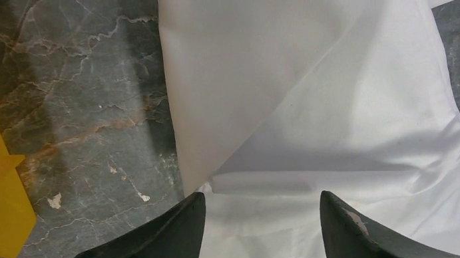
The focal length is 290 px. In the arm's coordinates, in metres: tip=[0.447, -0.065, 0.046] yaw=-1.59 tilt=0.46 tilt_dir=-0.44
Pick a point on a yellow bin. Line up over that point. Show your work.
Yellow bin: at (6, 214)
Going straight down, the gripper lands at: (250, 166)
Gap right in the picture ≈ -0.117 m
Gap up in the picture ≈ 0.004 m
Picture right, in the arm's axes = (cos(yaw), sin(yaw)) = (cos(-1.59), sin(-1.59)) = (-0.019, -1.000)
Picture up, in the arm's axes = (-sin(yaw), cos(yaw)) = (1.000, -0.019)
Move = gap right * picture right + gap up * picture up = -0.117 * (-0.019, -1.000) + 0.004 * (1.000, -0.019) = (0.006, 0.117) m
Target = tip + move = (0.447, -0.065) + (0.006, 0.117) = (0.453, 0.052) m
Distance to move = sqrt(0.006^2 + 0.117^2) = 0.117 m
Lined up to begin with (within 0.02 m)? 0.117 >= 0.02, so no
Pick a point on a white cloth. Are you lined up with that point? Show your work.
White cloth: at (313, 110)
Going straight down, the gripper lands at: (250, 166)
Gap right in the picture ≈ 0.038 m
Gap up in the picture ≈ 0.035 m
Picture right, in the arm's axes = (cos(yaw), sin(yaw)) = (cos(-1.59), sin(-1.59)) = (-0.019, -1.000)
Picture up, in the arm's axes = (-sin(yaw), cos(yaw)) = (1.000, -0.019)
Move = gap right * picture right + gap up * picture up = 0.038 * (-0.019, -1.000) + 0.035 * (1.000, -0.019) = (0.034, -0.039) m
Target = tip + move = (0.447, -0.065) + (0.034, -0.039) = (0.481, -0.104) m
Distance to move = sqrt(0.034^2 + (-0.039)^2) = 0.052 m
Lined up (within 0.02 m)? 0.052 >= 0.02, so no
